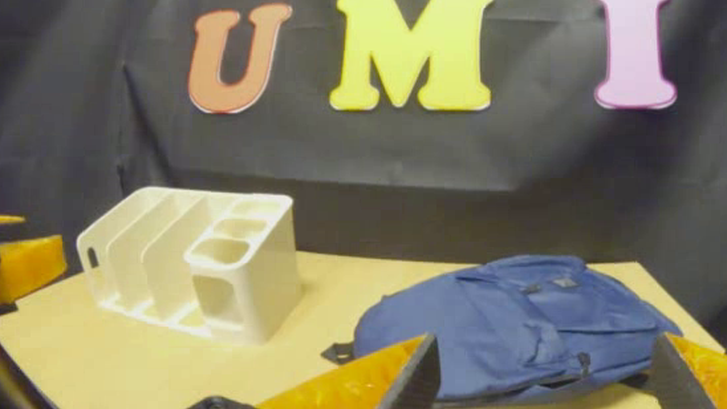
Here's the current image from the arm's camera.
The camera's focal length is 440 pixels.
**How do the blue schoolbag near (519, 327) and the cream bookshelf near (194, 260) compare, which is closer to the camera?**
the blue schoolbag

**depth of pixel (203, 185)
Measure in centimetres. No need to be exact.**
107 cm

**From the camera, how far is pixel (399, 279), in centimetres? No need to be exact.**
85 cm

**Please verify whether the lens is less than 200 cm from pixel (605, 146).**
yes

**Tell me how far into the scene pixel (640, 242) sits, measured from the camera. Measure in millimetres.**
756 mm

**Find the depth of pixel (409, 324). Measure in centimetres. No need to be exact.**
48 cm

